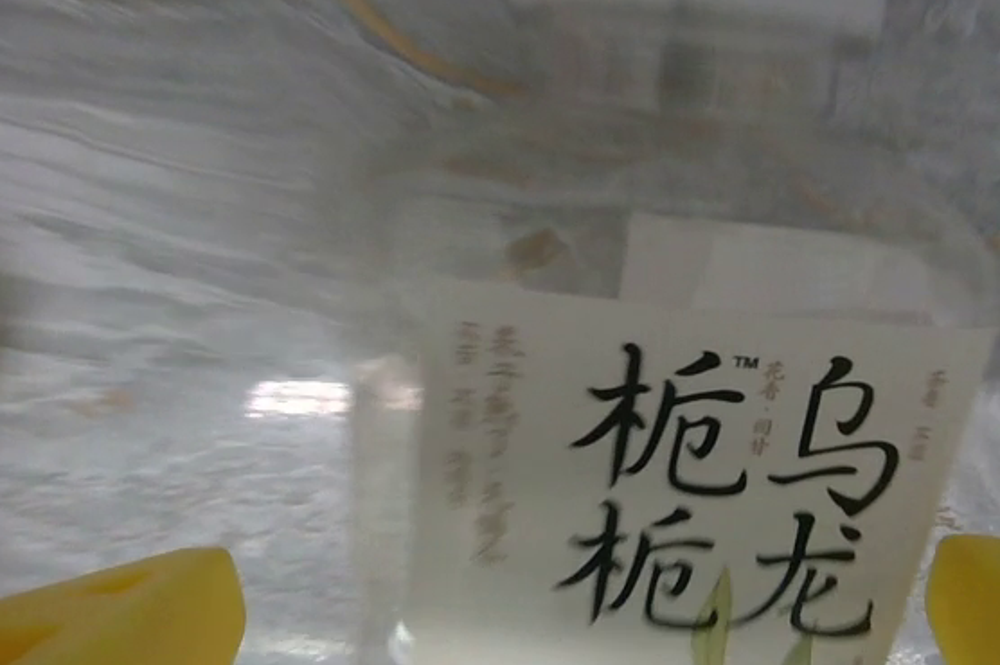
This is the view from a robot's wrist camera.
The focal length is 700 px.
gripper needs to line up with the label near (702,471) — move left or right?
A. left
B. right
B. right
In the camera frame, which vertical direction should the end effector take to avoid the label near (702,471): down or up?
A. down
B. up
A. down
